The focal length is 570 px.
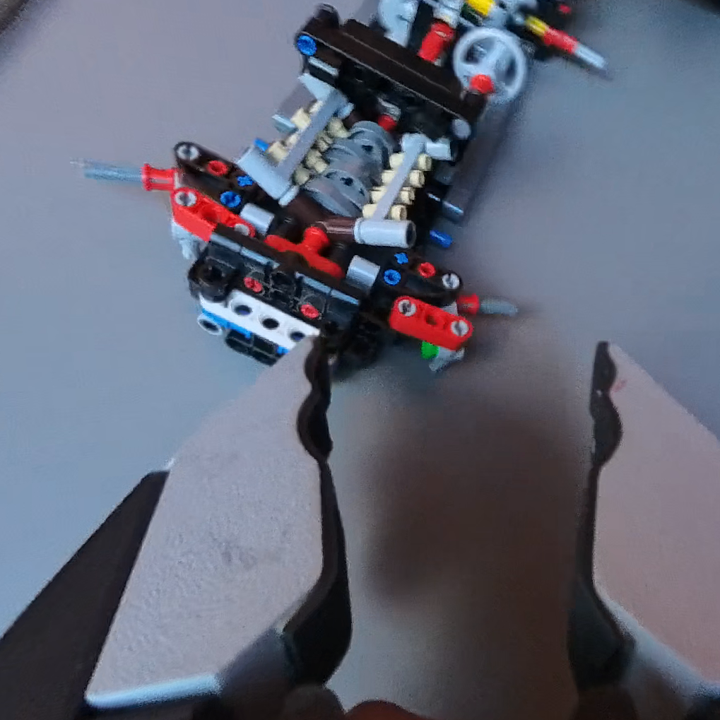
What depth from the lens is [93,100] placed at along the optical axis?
21.4 centimetres

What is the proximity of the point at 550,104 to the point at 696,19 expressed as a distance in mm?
149

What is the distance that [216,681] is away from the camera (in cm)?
6.4

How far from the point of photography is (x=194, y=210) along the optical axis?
16.3cm

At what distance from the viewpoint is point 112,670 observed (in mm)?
67

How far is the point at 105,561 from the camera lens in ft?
0.269

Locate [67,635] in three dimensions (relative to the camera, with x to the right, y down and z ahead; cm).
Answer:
(-3.3, 3.2, 7.2)

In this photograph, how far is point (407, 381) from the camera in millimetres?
180

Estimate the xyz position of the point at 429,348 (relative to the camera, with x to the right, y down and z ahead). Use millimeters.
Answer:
(23, -3, 171)

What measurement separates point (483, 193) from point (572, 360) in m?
0.077

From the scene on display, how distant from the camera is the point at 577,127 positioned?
0.822ft

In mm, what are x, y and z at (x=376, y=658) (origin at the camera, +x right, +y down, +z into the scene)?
(6, 76, 142)

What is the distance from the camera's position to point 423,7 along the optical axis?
233 mm

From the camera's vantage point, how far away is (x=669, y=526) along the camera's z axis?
0.072 metres
